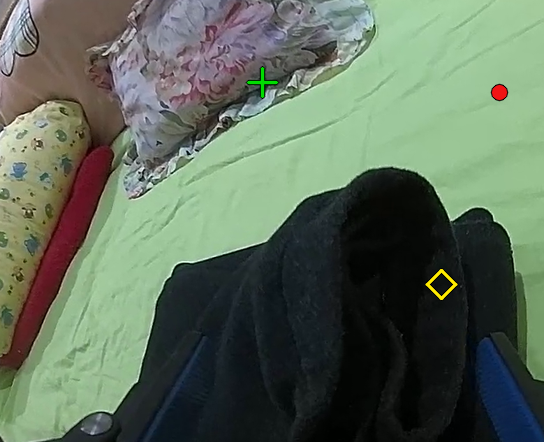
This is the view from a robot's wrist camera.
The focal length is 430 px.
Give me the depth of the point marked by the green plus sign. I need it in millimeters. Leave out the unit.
529
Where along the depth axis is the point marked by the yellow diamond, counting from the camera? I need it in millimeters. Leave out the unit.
135
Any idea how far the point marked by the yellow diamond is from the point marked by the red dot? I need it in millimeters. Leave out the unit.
197
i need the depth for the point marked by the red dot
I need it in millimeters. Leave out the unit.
262
